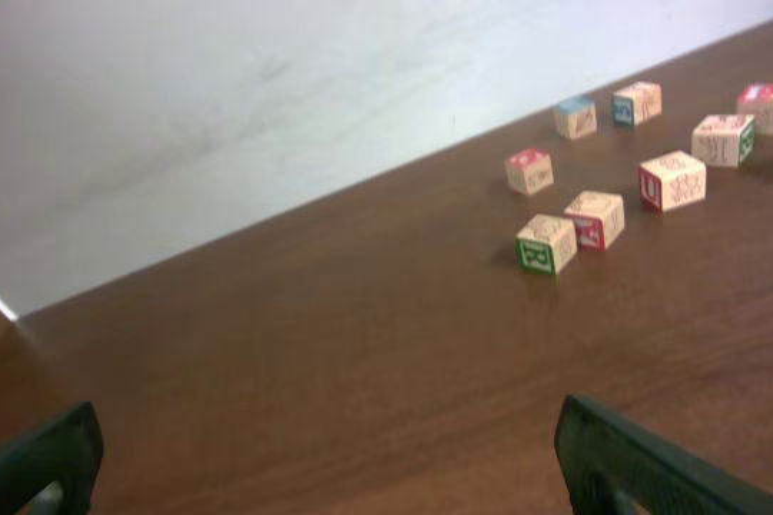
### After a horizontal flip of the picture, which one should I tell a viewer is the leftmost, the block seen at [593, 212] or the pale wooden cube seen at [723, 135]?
the pale wooden cube

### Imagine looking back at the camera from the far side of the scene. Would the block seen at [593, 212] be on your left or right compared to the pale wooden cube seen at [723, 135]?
right

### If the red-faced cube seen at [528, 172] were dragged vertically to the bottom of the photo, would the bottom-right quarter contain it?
yes

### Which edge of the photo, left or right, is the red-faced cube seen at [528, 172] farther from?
left

